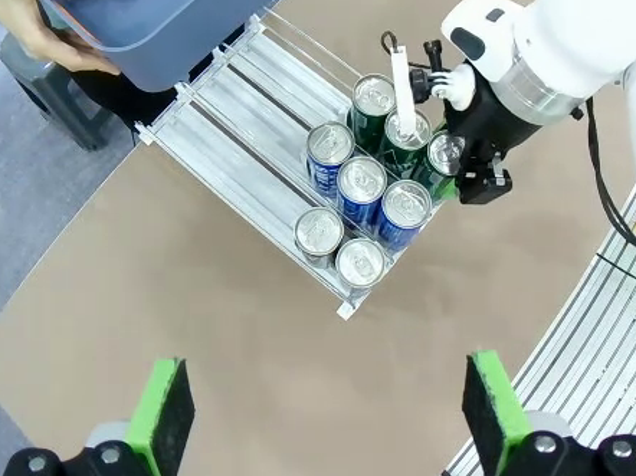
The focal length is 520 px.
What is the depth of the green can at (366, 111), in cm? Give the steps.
Actual span: about 3.7 cm
Endpoints: (353, 106), (385, 118)
Span in pixels = sqrt((385 - 353)^2 + (118 - 106)^2) = 34 px
Distance from the camera = focal length * actual span / span in pixels = 520 * 3.7 / 34 = 56.6 cm
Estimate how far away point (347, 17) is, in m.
0.742
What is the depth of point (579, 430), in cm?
72.2
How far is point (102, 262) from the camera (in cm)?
65.5
